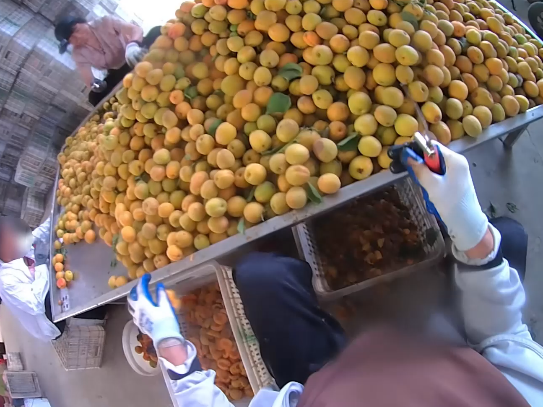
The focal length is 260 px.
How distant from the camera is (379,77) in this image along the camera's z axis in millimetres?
418

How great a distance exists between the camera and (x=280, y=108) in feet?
1.677

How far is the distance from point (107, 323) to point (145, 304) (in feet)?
3.887

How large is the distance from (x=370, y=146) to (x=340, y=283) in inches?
18.67

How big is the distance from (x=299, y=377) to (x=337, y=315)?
0.437m

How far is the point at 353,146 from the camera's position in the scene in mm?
458

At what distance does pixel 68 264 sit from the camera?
2.905 ft

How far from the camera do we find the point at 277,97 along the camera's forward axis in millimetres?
503

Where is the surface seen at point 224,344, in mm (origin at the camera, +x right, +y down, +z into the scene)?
(-169, 489, 794)

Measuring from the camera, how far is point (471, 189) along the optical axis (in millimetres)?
236

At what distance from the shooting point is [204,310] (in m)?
0.874

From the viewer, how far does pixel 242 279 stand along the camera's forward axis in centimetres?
43.5

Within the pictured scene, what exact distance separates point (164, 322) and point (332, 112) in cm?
50.9

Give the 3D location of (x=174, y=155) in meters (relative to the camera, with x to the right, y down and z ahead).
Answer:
(-0.245, -0.125, 0.617)

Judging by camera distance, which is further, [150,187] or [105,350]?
[105,350]

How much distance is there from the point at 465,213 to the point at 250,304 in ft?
1.216

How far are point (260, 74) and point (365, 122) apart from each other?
0.243 metres

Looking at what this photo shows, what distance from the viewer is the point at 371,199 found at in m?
0.809

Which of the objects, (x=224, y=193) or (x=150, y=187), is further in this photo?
(x=150, y=187)

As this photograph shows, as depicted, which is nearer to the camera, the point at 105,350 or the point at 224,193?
the point at 224,193

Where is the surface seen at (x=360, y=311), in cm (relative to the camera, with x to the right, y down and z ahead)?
(31.5, 37.2, 80.8)

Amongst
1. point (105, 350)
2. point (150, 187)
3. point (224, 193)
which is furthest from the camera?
point (105, 350)

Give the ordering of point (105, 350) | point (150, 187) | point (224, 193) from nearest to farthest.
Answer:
point (224, 193)
point (150, 187)
point (105, 350)
